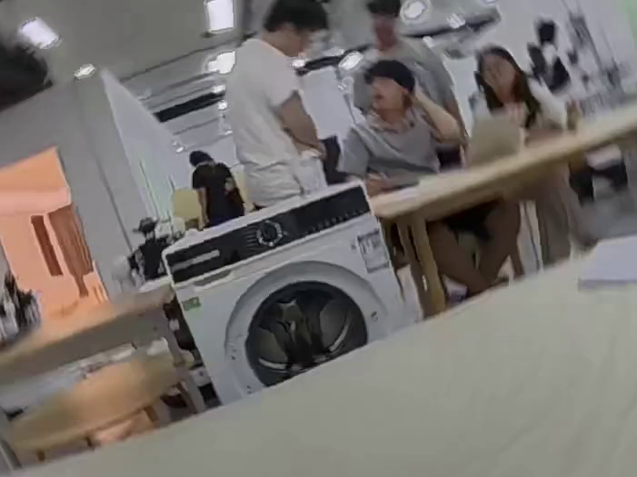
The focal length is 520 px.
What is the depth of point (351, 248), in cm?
138.5
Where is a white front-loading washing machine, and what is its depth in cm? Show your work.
Location: (290, 286)
Opposite edges: (189, 326), (388, 255)
Size in the image = sqrt((388 - 189)**2 + (326 - 255)**2) = 211 px
Real size ~ 57.3 cm
Distance = focal length * real size / size in the image = 520 * 57.3 / 211 = 141.2 cm
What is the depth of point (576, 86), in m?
3.654
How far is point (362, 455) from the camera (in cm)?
57.7
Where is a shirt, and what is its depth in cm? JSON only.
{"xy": [260, 83], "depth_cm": 194.3}
